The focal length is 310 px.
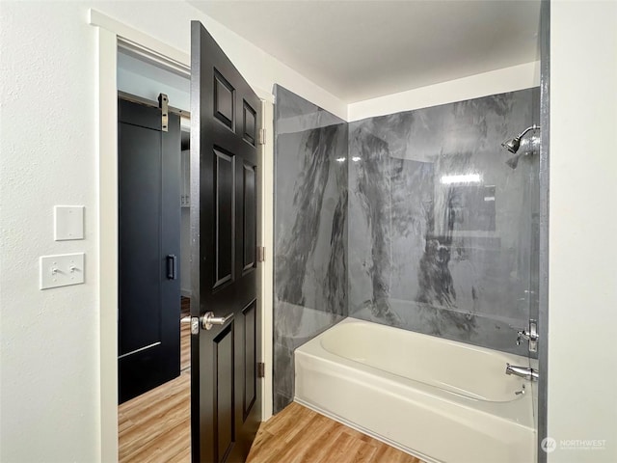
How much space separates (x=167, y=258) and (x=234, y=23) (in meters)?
1.71

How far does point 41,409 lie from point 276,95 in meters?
1.94

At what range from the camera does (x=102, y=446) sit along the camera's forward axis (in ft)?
4.09

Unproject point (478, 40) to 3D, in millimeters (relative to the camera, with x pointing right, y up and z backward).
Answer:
(1019, 1140, -1844)

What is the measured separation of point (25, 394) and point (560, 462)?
181 cm

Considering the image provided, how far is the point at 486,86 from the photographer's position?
2248mm

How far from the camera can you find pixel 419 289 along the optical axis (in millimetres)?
2547

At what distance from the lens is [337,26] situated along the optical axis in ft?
5.60

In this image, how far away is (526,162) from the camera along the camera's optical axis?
2.02m

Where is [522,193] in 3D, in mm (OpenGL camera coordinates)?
(1467, 262, -2115)

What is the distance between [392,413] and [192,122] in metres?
1.84

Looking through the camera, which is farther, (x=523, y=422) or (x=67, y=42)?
(x=523, y=422)

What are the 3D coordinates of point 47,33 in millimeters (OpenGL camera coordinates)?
(-921, 699, -1087)

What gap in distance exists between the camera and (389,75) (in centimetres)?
231

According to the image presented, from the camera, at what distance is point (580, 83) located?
979 millimetres

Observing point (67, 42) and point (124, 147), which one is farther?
point (124, 147)

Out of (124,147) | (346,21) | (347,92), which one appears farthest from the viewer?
(347,92)

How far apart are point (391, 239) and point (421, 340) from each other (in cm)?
85

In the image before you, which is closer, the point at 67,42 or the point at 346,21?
the point at 67,42

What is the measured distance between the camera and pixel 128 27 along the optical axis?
1.28 m

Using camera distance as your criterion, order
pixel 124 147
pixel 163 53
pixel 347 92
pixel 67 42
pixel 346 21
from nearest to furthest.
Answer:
pixel 67 42
pixel 163 53
pixel 346 21
pixel 124 147
pixel 347 92

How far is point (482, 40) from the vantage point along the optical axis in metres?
1.83

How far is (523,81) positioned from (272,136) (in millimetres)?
1755
